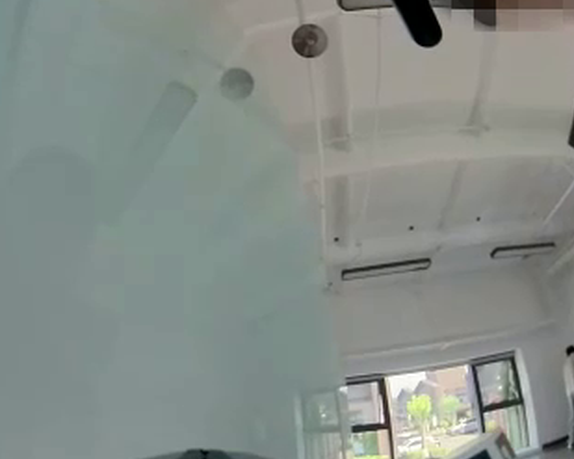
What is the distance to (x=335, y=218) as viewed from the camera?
3.659 metres

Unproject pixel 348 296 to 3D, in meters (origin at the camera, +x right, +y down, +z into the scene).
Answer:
(1.029, 1.056, 4.610)

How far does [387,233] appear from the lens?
399.6 cm

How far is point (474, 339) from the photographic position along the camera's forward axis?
13.591 feet

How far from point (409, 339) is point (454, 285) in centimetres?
121.2

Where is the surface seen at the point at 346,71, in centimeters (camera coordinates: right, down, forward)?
(51.9, -130.9, 237.8)

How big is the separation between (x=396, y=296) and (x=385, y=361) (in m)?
1.062

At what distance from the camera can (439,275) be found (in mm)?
4656

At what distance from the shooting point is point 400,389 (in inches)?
161.57

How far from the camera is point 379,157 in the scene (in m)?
2.879

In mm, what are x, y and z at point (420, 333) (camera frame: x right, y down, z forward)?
(2192, 1520, 4246)

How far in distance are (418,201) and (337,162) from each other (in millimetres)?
1372

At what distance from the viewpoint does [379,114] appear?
2.769m

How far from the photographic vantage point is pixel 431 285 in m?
4.587

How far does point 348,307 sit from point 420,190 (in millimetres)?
2103

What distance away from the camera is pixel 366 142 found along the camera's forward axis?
2.918 metres
